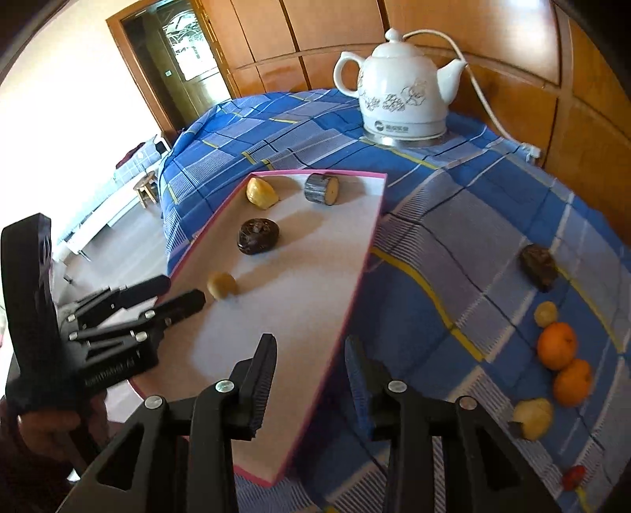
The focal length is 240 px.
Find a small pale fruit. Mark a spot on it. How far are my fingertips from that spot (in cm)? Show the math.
Where the fingertips would meet: pixel (312, 342), depth: about 12.9 cm
Small pale fruit: pixel (259, 191), depth: about 28.5 cm
Forward = object depth - fingertip depth = 28.5 - 12.9 = 15.6 cm
Right of the fingertips: about -6.4 cm
Down from the fingertips: about -14.2 cm
Distance = sqrt(forward^2 + right^2 + down^2) = sqrt(15.6^2 + (-6.4)^2 + (-14.2)^2) = 22.0 cm
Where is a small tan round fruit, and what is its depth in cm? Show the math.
Position in the image: (222, 283)
Opposite edges: (218, 272), (225, 297)
Size in the image = sqrt((225 - 218)^2 + (297 - 272)^2) = 26 px
Actual size: about 2.6 cm
Depth = focal length * actual size / size in the image = 240 * 2.6 / 26 = 24.0 cm
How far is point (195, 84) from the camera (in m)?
2.73
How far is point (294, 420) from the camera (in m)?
0.15
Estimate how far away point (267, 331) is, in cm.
20.2
